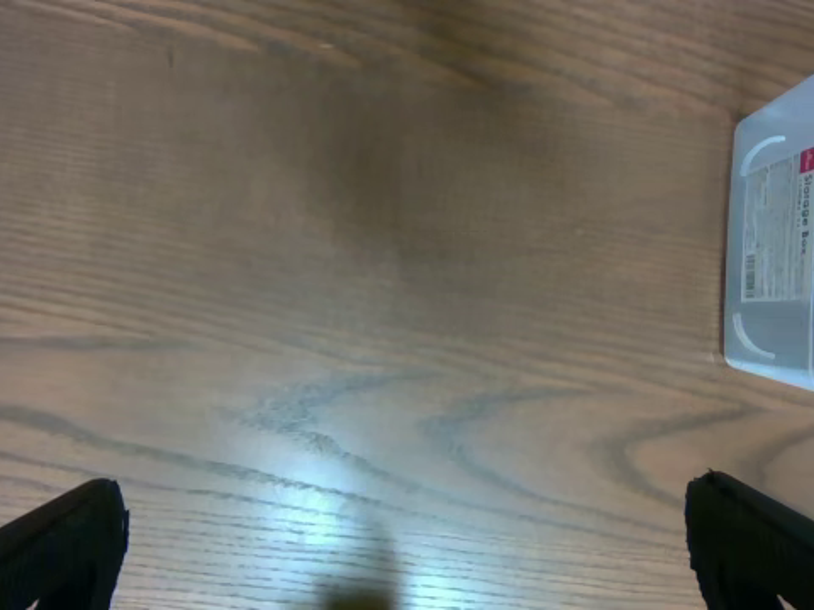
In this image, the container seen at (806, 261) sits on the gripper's right.
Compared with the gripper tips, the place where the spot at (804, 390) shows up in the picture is higher.
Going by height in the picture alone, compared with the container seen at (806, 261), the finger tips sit lower.
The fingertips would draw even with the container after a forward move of 7 inches.
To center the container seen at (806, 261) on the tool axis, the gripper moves 7 inches to the right and 1 inch down.
